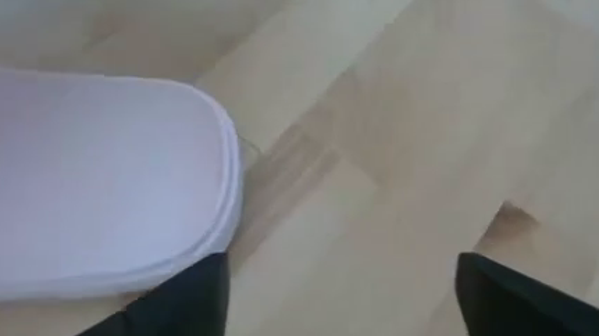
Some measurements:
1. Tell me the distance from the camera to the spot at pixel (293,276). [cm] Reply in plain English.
The camera sees the spot at pixel (293,276) at a depth of 17.7cm.
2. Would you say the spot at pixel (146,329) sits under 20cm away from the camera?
yep
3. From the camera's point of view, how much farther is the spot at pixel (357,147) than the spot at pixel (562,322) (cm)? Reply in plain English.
With the spot at pixel (562,322) set to zero depth, the spot at pixel (357,147) sits at 13.9cm.
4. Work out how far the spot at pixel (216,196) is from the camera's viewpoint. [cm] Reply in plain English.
In this image, the depth of the spot at pixel (216,196) is roughly 15.6cm.
